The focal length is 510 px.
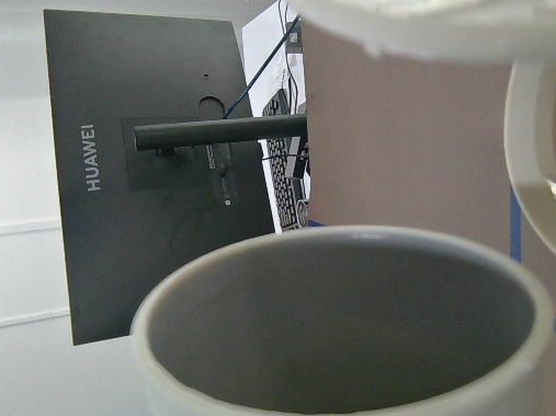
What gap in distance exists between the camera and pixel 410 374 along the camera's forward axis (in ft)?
0.45

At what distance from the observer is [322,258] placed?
141 millimetres

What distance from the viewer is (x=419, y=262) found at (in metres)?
0.14

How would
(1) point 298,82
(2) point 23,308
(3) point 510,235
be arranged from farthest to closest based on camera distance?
(2) point 23,308, (1) point 298,82, (3) point 510,235

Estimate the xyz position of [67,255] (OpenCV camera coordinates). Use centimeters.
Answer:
(-29.8, 6.8, 73.7)

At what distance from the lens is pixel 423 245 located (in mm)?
146

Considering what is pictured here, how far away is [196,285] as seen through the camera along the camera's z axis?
0.14 meters

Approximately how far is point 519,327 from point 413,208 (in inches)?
14.46

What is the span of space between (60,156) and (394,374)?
2.405 feet

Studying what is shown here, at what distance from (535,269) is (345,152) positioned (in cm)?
31.1

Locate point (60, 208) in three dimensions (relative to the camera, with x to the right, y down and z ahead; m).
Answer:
(-0.312, 0.001, 0.751)

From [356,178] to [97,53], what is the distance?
49.7 cm

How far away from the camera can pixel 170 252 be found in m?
0.78

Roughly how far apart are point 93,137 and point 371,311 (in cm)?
72.8

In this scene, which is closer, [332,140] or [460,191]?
[460,191]

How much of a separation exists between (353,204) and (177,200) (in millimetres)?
307

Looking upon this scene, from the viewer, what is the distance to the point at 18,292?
2.39 m

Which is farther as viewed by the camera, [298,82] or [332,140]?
[298,82]

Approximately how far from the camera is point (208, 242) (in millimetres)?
801

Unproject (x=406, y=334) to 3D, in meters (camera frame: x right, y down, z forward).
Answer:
(0.035, 0.035, 0.139)

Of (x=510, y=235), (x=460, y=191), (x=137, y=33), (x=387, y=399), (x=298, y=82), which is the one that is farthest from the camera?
(x=298, y=82)

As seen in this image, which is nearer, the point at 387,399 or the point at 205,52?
the point at 387,399

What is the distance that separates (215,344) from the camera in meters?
0.14
